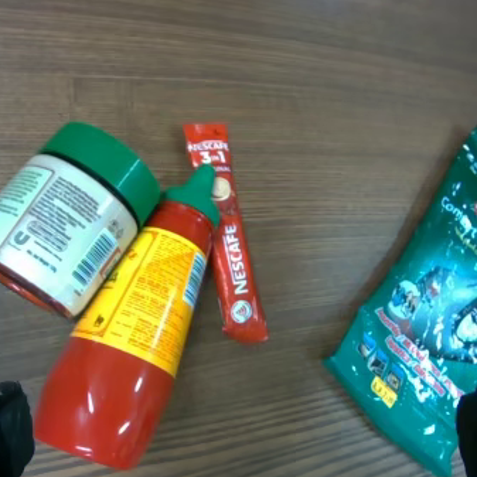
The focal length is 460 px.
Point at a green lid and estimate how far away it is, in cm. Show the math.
Pixel: (82, 143)
Endpoints: (58, 130), (157, 203)
Size in pixels = √((157 − 58)² + (203 − 130)²) = 123 px
Actual size ≈ 6.2 cm
Distance = focal length × actual size ÷ size in pixels = 460 × 6.2 ÷ 123 = 23.2 cm
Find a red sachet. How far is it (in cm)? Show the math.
Pixel: (204, 135)
Endpoints: (204, 123), (248, 343)
Size in pixels = √((248 − 204)² + (343 − 123)²) = 224 px
Actual size ≈ 15.2 cm
Distance = focal length × actual size ÷ size in pixels = 460 × 15.2 ÷ 224 = 31.2 cm
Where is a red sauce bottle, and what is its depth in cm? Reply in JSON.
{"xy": [106, 389], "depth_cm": 21.1}
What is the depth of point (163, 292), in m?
0.238
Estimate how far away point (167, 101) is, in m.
0.320
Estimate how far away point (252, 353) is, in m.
0.309
